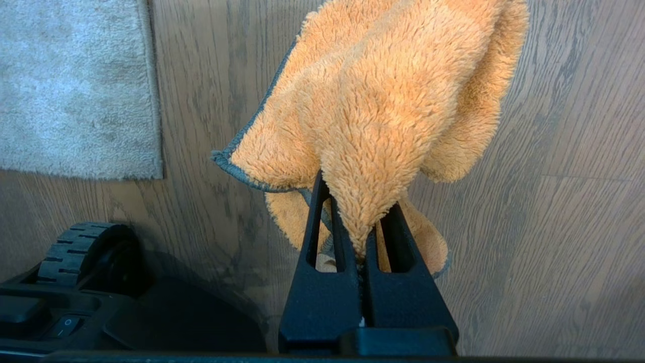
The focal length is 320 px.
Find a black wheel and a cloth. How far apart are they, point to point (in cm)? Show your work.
Black wheel: pixel (88, 238), depth ≈ 41.7 cm
Cloth: pixel (79, 100), depth ≈ 41.1 cm
Offset in the image plane ≈ 17.9 cm
Depth offset = 41.7 - 41.1 = 0.6 cm
Total distance = √(offset in the image plane² + depth offset²) = √(17.9² + 0.6²) = 17.9 cm
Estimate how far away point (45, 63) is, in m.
0.405
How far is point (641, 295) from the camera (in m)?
0.523
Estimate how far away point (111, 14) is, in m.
0.380
